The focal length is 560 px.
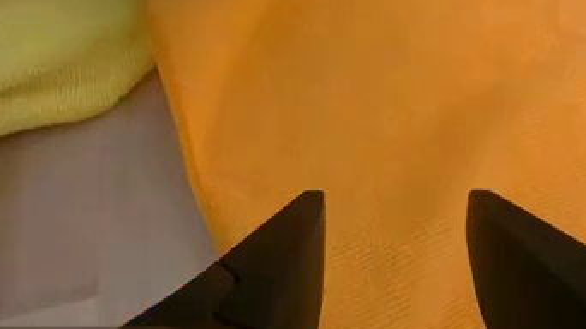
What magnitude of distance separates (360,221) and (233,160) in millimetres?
56

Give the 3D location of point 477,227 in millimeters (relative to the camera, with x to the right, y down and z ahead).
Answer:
(33, 11, 99)

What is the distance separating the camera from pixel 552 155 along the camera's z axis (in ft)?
0.677

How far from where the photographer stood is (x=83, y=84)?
0.767 ft

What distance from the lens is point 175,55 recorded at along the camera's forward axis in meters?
0.237

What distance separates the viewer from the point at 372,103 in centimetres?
22.4

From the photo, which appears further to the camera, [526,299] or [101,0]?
[101,0]

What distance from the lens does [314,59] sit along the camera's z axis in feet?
0.774

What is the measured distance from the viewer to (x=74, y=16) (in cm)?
22.9

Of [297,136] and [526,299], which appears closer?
[526,299]

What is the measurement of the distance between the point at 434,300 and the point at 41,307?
139 millimetres

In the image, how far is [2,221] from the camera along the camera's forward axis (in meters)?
0.227

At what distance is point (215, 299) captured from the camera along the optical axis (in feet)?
0.219

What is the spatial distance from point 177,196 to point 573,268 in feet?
0.563

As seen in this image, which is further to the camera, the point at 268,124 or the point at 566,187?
the point at 268,124

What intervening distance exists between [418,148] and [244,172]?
0.226 ft

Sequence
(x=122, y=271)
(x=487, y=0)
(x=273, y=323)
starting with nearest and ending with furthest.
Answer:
(x=273, y=323), (x=122, y=271), (x=487, y=0)

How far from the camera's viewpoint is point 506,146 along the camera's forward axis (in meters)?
0.210

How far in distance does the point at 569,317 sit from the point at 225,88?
187 mm

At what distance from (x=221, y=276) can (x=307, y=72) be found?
171mm

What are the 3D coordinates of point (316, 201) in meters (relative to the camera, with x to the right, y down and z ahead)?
(0.004, 0.006, 0.100)

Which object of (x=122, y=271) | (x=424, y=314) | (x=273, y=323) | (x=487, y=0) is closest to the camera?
(x=273, y=323)

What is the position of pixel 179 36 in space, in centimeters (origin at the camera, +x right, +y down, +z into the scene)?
(-4.8, -5.5, 23.9)
